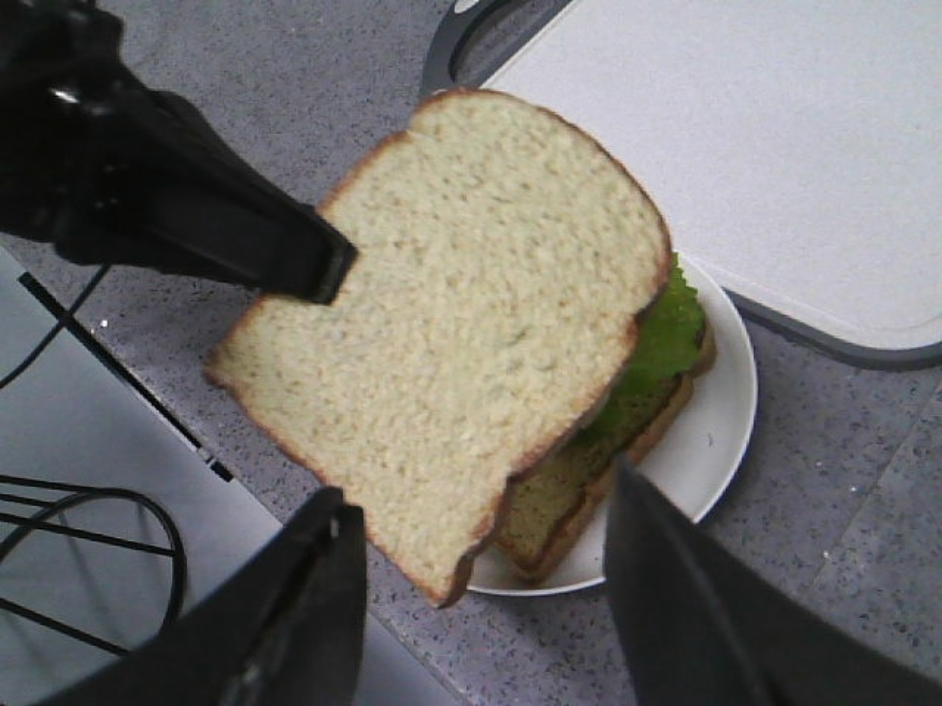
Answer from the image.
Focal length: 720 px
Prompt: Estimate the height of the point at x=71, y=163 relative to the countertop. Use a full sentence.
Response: Measured up from the countertop, the point at x=71, y=163 is at 6.9in.

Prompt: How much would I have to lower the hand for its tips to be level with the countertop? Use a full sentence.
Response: The tool tip's height over the countertop is 6.8in.

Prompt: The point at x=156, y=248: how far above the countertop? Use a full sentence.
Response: Relative to the countertop, the height of the point at x=156, y=248 is 5.9in.

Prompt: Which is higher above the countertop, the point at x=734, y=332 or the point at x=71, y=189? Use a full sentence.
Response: Of the point at x=734, y=332 and the point at x=71, y=189, the point at x=71, y=189 is higher.

